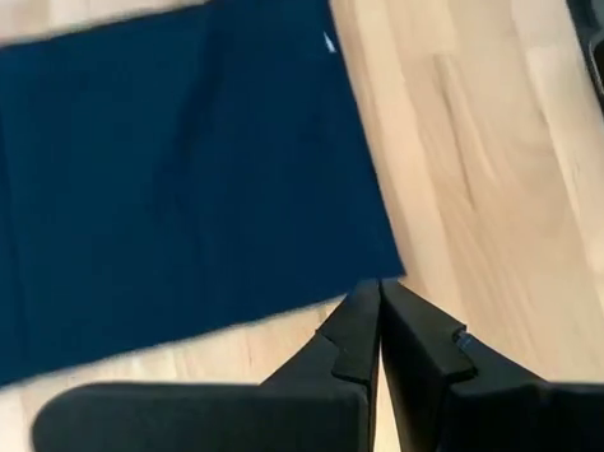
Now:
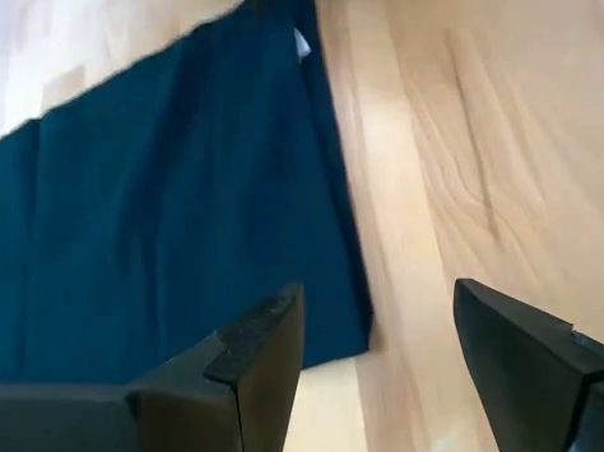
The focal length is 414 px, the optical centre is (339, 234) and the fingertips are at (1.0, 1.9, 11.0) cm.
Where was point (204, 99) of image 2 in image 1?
[233, 71]
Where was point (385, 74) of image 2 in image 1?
[394, 80]
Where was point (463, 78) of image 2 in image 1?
[448, 93]
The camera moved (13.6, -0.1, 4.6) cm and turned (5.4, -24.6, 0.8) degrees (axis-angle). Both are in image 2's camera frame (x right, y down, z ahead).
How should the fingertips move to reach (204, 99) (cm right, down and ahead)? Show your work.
In image 1: (233, 71)
Lens distortion: small
Without the rotation = (233, 71) rotated by (-5.4, 24.6, -0.8) degrees = (412, 117)
Shift in x = 412 - 204 = 208 px
Pixels from centre = 412 - 339 = 73 px
Depth = (focal length * move right - pixels from centre * move ahead) / shift = (414 * 13.6 - 73 * 4.6) / 208 = (5630.4 - 335.8) / 208 = 5294.6 / 208 = 25.5 cm
Right of the camera = (x - centre x) * depth / focal length = (204 - 339) * 25.5 / 414 = -8.3 cm
Down from the camera = (y - centre y) * depth / focal length = (99 - 234) * 25.5 / 414 = -8.3 cm
Offset = (right, down, depth) - fingertips = (-8.3, -8.3, 25.5) - (1.0, 1.9, 11.0) = (-9.3, -10.2, 14.5) cm
Is that point where the fingertips would close? no
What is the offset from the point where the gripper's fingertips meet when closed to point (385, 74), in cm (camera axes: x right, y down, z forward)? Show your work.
In image 1: (394, 80)
Lens distortion: small
Without the rotation = (394, 80) rotated by (-5.4, 24.6, -0.8) degrees = (591, 100)
Shift in x = 591 - 385 = 206 px
Pixels from centre = 591 - 339 = 252 px
Depth = (focal length * move right - pixels from centre * move ahead) / shift = (414 * 13.6 - 252 * 4.6) / 206 = (5630.4 - 1159.2) / 206 = 4471.2 / 206 = 21.7 cm
Right of the camera = (x - centre x) * depth / focal length = (385 - 339) * 21.7 / 414 = 2.4 cm
Down from the camera = (y - centre y) * depth / focal length = (74 - 234) * 21.7 / 414 = -8.4 cm
Offset = (right, down, depth) - fingertips = (2.4, -8.4, 21.7) - (1.0, 1.9, 11.0) = (1.4, -10.3, 10.7) cm
Is that point where the fingertips would close? no
